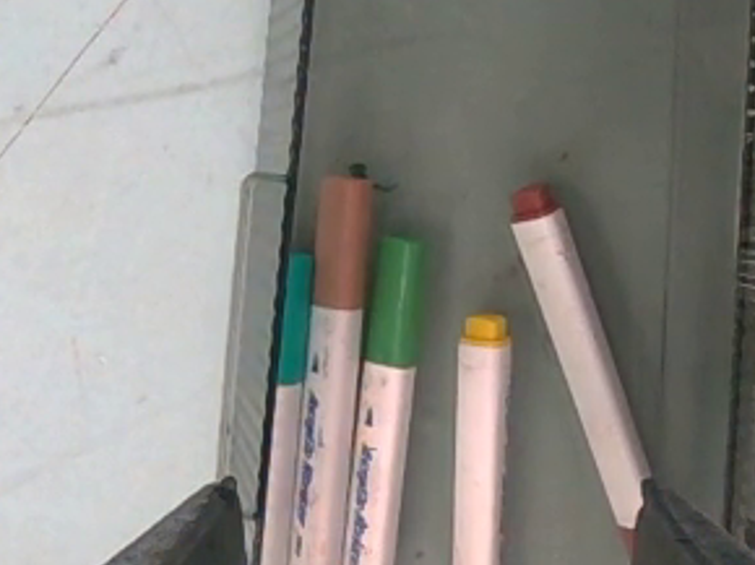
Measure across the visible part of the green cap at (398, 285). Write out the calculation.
True span: about 2.9 cm
Edge pixels: (390, 364), (403, 240)
Span in pixels = sqrt((403 - 390)^2 + (364 - 240)^2) = 125 px
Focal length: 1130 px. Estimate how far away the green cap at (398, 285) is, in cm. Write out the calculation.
Distance = focal length * true span / span in pixels = 1130 * 2.9 / 125 = 26.2 cm
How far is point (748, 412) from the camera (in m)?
0.246
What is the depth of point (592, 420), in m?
0.297
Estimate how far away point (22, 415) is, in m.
0.261
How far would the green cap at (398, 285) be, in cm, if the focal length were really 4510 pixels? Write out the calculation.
Distance = focal length * true span / span in pixels = 4510 * 2.9 / 125 = 104.6 cm
